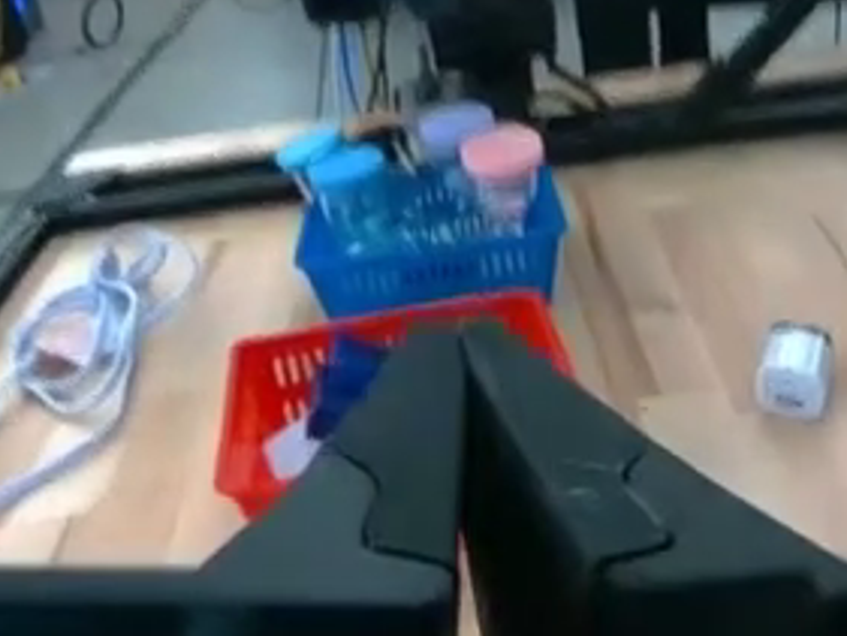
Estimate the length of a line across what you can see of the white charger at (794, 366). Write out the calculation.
Real size ≈ 4.2 cm
Edges: (794, 324), (794, 417)
Apparent size = 417 − 324 = 93 px
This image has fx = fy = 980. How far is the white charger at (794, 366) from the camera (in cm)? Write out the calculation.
Distance = focal length × real size ÷ apparent size = 980 × 4.2 ÷ 93 = 44.3 cm
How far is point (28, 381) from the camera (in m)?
0.564
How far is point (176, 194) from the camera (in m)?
0.759
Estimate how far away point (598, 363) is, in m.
0.502
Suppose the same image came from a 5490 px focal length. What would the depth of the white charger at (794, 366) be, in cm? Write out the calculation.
Distance = focal length × real size ÷ apparent size = 5490 × 4.2 ÷ 93 = 247.9 cm
